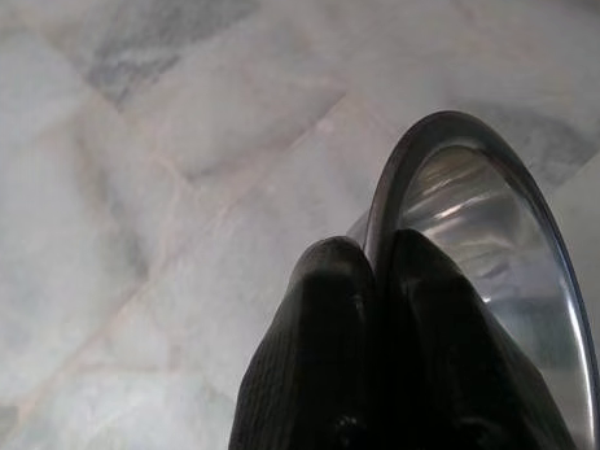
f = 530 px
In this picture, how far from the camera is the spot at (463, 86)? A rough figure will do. 707 millimetres
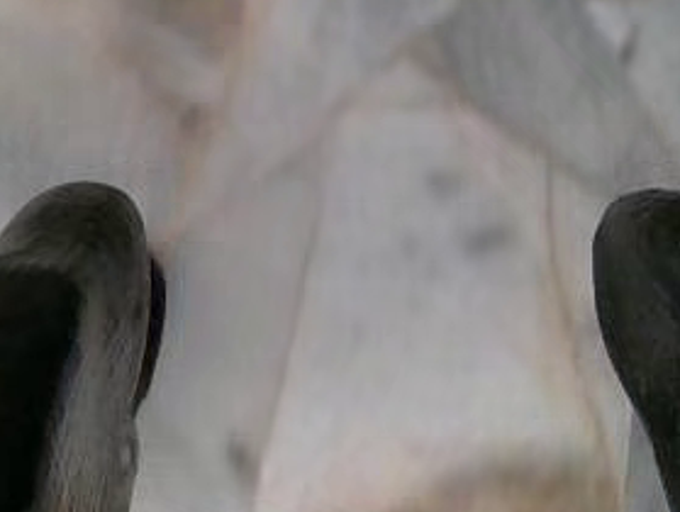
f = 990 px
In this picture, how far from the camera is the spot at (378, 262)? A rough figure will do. 685 millimetres
